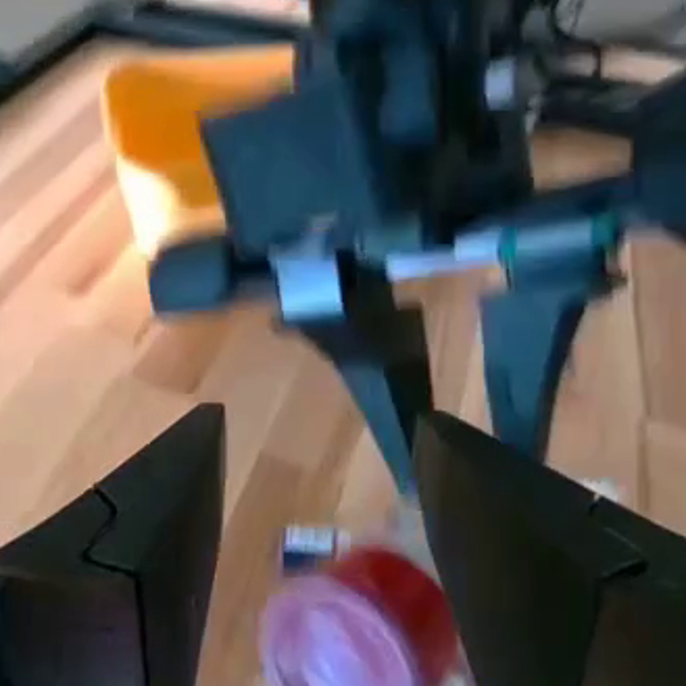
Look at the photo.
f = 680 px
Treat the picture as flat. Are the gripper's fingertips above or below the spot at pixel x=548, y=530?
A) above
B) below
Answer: A)
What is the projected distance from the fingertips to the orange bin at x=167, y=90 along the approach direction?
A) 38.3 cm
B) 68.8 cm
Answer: A)
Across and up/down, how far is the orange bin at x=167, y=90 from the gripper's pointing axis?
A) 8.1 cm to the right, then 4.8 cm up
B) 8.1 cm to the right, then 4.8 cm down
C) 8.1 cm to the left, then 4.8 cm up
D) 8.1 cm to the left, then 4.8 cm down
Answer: C)
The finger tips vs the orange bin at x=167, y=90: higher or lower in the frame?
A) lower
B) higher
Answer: A)
